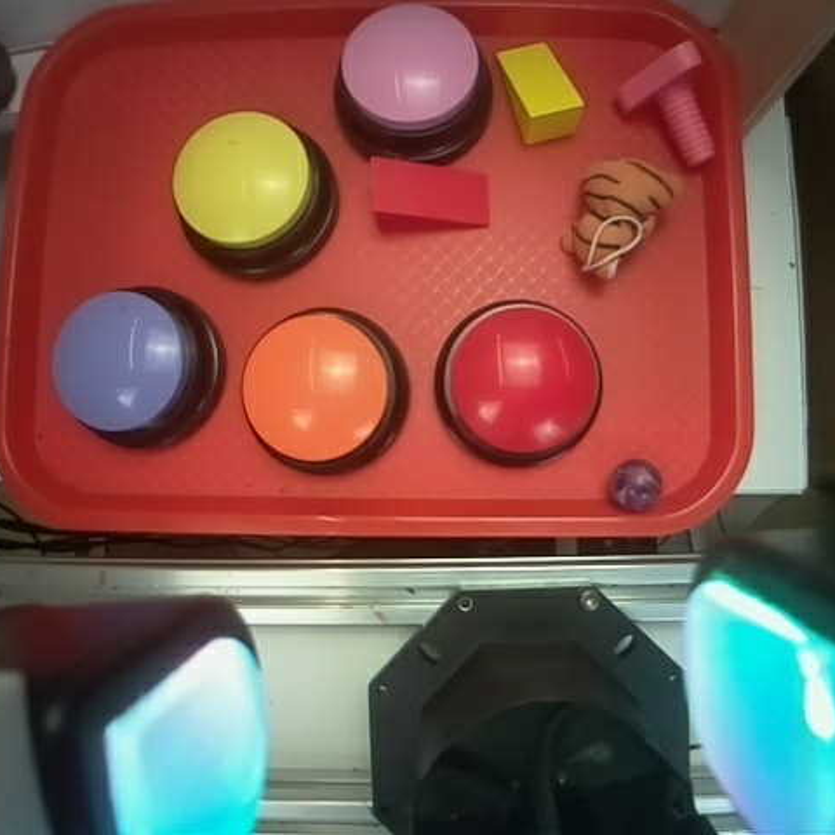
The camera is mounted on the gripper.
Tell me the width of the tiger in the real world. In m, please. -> 0.059
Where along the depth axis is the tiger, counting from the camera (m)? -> 0.287
